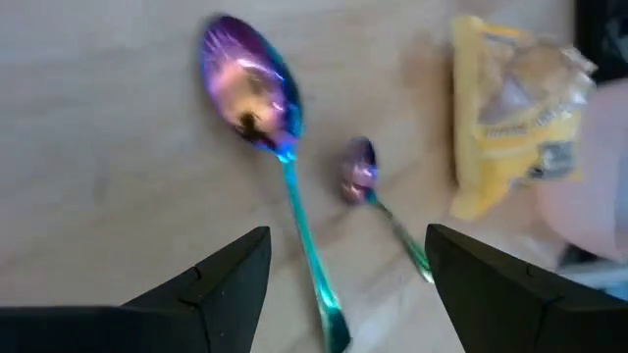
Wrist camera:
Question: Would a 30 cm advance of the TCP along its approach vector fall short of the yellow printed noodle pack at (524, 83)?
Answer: no

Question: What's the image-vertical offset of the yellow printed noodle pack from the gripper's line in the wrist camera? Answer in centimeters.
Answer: up 4.5 cm

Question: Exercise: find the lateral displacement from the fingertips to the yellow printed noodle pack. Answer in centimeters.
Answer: right 11.7 cm

